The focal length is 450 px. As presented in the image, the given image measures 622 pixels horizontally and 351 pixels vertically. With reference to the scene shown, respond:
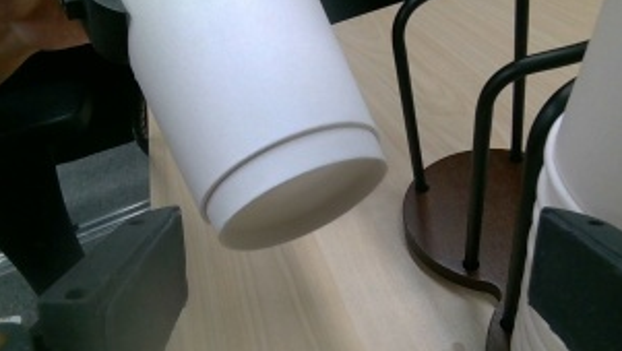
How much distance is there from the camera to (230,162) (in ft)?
0.41

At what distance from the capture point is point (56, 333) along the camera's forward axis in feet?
0.20

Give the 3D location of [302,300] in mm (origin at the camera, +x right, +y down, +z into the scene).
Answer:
(-5, 72, 253)

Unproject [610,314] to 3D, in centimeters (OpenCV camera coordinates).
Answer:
(5.0, 2.3, 7.3)

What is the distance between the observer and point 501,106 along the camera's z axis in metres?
0.35

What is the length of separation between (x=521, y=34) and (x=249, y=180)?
181 millimetres

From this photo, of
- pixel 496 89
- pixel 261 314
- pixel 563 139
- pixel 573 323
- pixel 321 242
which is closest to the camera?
pixel 573 323

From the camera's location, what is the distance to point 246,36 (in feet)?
0.43

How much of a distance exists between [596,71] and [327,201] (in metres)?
0.08

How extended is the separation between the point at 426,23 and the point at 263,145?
41.2 centimetres

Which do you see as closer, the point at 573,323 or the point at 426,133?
the point at 573,323

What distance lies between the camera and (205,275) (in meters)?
0.28

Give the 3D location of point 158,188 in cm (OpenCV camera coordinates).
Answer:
(-12.3, 1.1, 36.5)

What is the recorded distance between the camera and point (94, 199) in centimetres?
149.7

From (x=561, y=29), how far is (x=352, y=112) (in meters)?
0.37

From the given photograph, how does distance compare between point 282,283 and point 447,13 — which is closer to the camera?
point 282,283

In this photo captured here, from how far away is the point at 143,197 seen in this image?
56.86 inches

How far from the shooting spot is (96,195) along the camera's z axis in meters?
1.51

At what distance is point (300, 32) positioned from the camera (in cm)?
13.7

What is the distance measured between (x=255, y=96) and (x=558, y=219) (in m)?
0.08

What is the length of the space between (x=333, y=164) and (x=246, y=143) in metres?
0.03

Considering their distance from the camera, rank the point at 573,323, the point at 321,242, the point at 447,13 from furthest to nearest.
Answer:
the point at 447,13 → the point at 321,242 → the point at 573,323

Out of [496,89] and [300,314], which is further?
[300,314]
